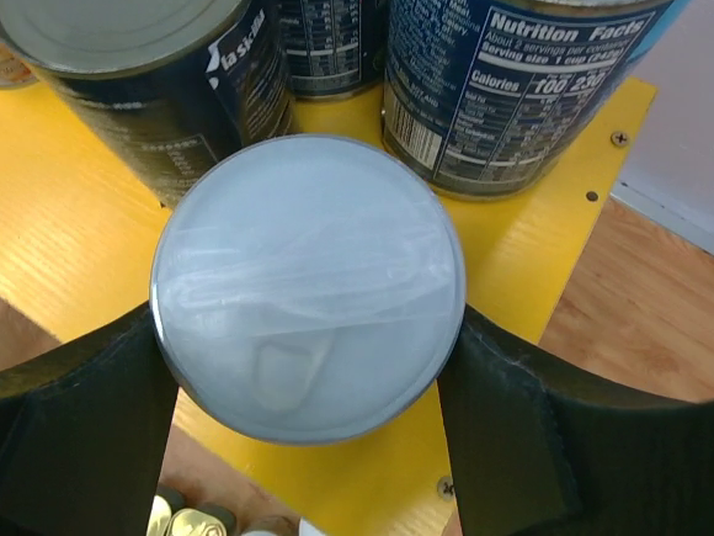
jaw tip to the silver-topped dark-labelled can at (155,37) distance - 3.3 inches.
